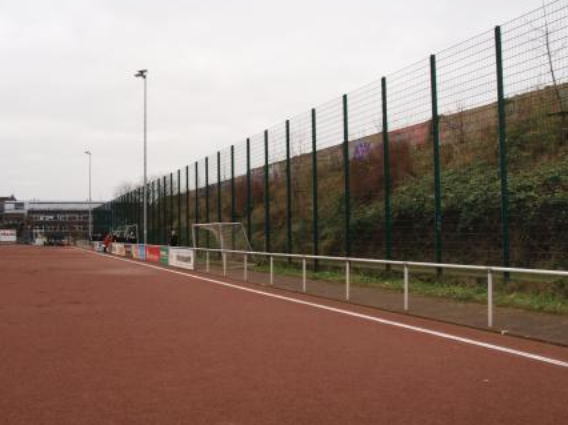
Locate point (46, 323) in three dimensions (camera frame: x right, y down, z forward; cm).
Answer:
(-362, 169, 962)

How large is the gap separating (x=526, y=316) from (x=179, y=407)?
6.82 meters

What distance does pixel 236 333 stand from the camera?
8.65 m

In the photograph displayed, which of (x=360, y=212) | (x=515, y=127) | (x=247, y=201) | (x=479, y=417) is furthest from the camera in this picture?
(x=247, y=201)

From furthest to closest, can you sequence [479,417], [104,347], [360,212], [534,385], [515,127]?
[360,212] > [515,127] > [104,347] > [534,385] > [479,417]

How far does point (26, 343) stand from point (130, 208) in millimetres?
45917

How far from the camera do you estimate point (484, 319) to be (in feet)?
32.7

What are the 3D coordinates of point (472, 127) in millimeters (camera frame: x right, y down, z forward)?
(4474, -2027, 15636)

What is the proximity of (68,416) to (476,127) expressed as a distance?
42.2ft

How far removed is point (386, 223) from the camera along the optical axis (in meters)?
16.7

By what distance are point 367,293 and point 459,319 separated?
13.3ft

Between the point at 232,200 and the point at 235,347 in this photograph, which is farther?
the point at 232,200

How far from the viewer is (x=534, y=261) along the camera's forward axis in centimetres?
1368

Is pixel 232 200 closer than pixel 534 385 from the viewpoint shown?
No

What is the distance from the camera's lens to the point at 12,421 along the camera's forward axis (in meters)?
4.48

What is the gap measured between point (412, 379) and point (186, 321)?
4.69m

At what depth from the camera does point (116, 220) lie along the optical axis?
60295mm

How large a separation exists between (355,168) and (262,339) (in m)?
12.9

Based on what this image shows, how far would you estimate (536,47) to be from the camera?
12.8 metres

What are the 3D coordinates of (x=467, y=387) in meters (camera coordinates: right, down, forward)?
(1.58, 1.51, 5.65)

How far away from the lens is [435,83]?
612 inches

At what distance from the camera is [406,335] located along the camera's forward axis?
8.59 metres

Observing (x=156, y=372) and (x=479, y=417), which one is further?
(x=156, y=372)
